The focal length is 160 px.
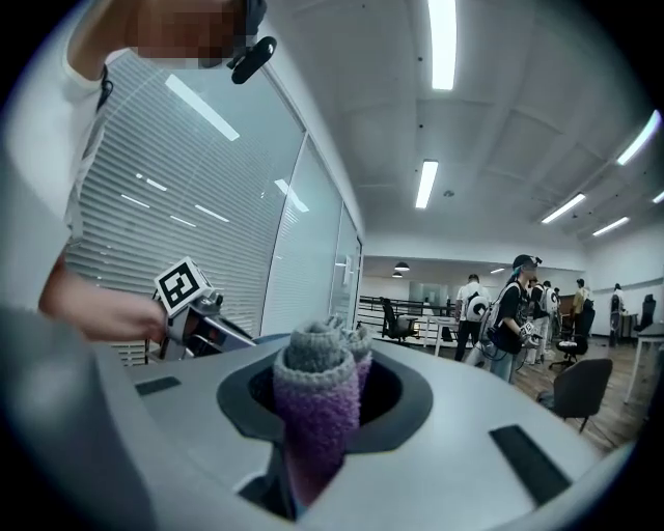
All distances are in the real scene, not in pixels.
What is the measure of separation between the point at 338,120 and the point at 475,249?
13.679ft

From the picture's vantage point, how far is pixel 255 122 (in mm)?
649

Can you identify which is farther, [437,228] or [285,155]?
[437,228]

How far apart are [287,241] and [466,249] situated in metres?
4.306

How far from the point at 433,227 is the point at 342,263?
2.914 m

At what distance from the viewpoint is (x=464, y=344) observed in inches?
71.49

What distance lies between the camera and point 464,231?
10.739ft

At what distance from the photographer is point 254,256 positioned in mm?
786

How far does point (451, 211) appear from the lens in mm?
3454

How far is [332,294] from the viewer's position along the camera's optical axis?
1946 mm

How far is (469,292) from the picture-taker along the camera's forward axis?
75.25 inches

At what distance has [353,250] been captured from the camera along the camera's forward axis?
2.936m

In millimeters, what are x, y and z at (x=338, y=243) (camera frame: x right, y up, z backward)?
(122, 228, -2060)

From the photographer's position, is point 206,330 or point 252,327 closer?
point 206,330

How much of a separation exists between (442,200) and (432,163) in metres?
2.258

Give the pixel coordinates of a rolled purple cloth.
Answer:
[313,410]

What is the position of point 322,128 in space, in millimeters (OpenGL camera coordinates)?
(-78, 1402, -1367)

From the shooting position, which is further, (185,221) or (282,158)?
(282,158)
